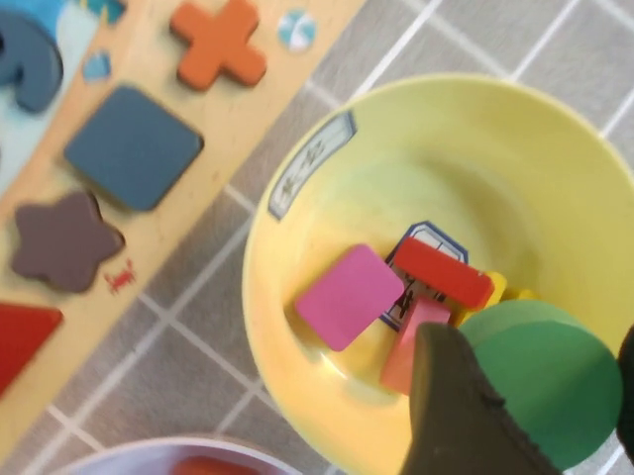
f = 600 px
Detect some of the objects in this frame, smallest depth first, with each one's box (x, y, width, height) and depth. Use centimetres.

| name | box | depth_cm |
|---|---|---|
| red block | [394, 238, 100, 71] | 19.5 |
| red triangle block | [0, 303, 62, 92] | 19.6 |
| brown star block | [12, 190, 113, 103] | 19.9 |
| pink block | [295, 244, 109, 107] | 20.0 |
| pink block | [380, 297, 71, 98] | 20.2 |
| dark blue square block | [65, 86, 138, 125] | 20.2 |
| yellow block | [450, 271, 57, 56] | 20.3 |
| orange cross block | [170, 0, 96, 90] | 20.7 |
| yellow bowl | [243, 75, 391, 400] | 20.7 |
| yellow block | [501, 288, 37, 13] | 20.8 |
| wooden puzzle board | [0, 0, 364, 465] | 21.2 |

